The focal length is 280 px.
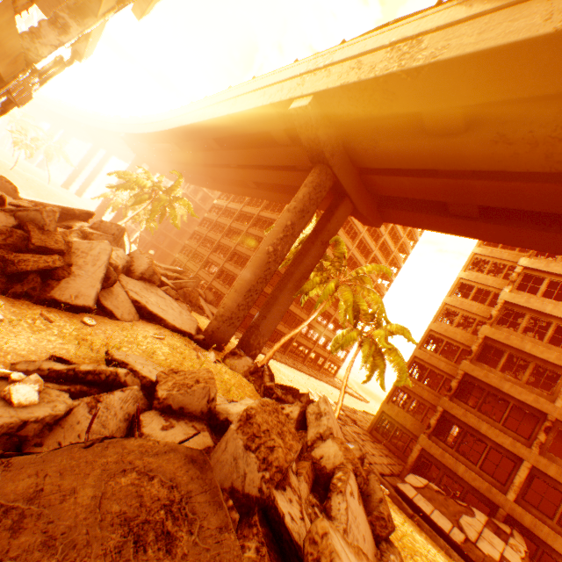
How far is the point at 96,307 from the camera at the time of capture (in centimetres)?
1126

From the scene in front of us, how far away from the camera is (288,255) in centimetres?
2506

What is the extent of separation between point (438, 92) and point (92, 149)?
75882mm

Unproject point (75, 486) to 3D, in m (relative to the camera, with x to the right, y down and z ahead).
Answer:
(-1.80, 1.81, 2.47)

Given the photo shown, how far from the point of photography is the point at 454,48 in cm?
1005

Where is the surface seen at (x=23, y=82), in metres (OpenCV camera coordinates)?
(-7.50, -5.78, 8.17)

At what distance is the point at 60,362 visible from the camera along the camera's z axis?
22.0 ft

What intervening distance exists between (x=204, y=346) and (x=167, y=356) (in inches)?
193

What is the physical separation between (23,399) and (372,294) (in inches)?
725

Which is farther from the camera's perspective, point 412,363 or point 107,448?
point 412,363

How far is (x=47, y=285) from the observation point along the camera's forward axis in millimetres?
9703

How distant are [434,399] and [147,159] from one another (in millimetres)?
56469

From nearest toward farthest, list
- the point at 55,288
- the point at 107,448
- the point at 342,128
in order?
the point at 107,448 → the point at 55,288 → the point at 342,128

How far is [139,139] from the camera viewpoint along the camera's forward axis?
1793 inches

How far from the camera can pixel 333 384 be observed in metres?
42.0

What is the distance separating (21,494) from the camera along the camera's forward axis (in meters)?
2.30

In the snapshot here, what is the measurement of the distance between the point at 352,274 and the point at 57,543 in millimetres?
18893

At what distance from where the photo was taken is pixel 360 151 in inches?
675

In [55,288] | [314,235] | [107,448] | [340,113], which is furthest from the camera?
[314,235]

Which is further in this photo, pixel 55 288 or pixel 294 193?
pixel 294 193

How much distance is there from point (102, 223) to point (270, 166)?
16333mm

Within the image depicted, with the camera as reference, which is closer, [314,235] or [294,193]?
[314,235]

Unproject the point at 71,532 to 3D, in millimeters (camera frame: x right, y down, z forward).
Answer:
(-1600, 1922, 2146)
